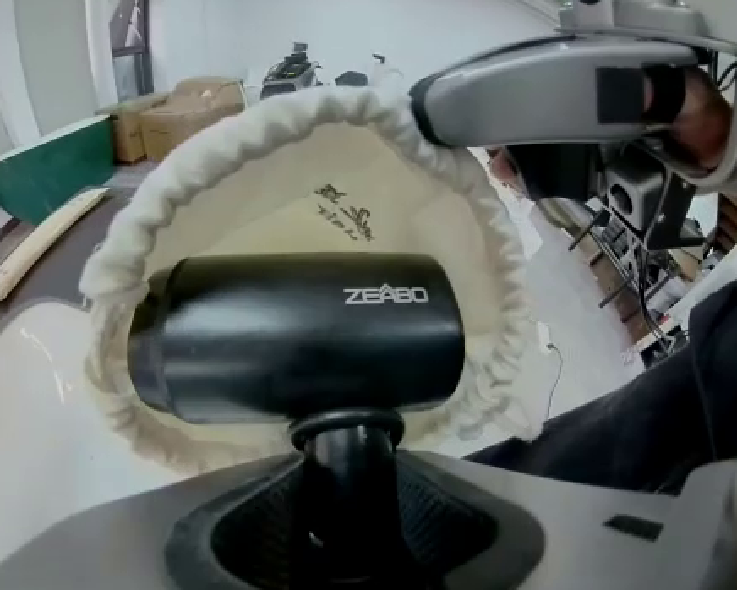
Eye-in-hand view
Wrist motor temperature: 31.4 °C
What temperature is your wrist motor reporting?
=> 31.4 °C
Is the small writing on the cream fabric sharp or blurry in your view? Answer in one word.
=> Blurry
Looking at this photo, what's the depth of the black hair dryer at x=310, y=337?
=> 9.7 centimetres
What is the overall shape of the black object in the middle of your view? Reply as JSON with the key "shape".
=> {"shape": "cylinder"}
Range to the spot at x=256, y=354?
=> 9.3 centimetres
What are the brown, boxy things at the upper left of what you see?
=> They look like cardboard boxes.
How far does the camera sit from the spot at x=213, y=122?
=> 177.4 centimetres
